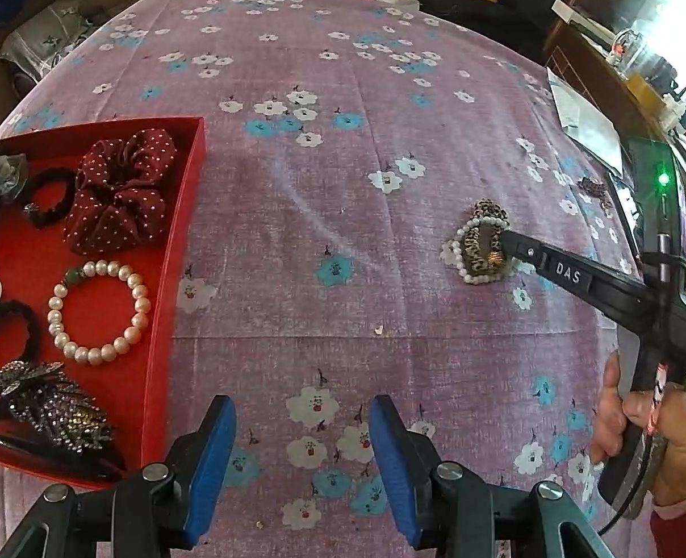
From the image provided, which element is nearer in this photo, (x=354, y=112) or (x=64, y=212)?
(x=64, y=212)

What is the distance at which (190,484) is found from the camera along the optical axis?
6.5cm

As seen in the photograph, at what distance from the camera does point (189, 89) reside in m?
0.274

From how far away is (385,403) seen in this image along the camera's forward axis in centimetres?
10.8

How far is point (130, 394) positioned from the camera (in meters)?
0.154

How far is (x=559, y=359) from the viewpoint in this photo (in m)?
0.231

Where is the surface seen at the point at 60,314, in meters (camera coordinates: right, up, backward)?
(-0.166, -0.017, -0.157)

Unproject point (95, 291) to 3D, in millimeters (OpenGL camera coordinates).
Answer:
(-147, -4, -172)

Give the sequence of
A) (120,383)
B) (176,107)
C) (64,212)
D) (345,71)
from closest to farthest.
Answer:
(120,383)
(64,212)
(176,107)
(345,71)

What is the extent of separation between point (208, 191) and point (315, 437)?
175mm

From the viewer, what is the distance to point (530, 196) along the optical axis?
0.305 metres

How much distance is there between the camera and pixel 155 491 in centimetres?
5.9

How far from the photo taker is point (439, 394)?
0.650 ft

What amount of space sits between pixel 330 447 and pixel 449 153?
266 millimetres

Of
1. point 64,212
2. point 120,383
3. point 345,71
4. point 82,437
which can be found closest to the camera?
point 82,437

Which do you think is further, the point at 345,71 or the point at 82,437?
the point at 345,71

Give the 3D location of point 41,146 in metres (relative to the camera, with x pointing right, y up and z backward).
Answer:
(-0.234, 0.116, -0.186)

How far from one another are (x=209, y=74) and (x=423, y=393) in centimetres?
34.0

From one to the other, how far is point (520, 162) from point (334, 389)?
306 mm

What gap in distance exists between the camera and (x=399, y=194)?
26.1 centimetres

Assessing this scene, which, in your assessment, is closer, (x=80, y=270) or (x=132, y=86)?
(x=80, y=270)

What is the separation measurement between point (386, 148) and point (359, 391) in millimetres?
200

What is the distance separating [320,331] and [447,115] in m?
0.273
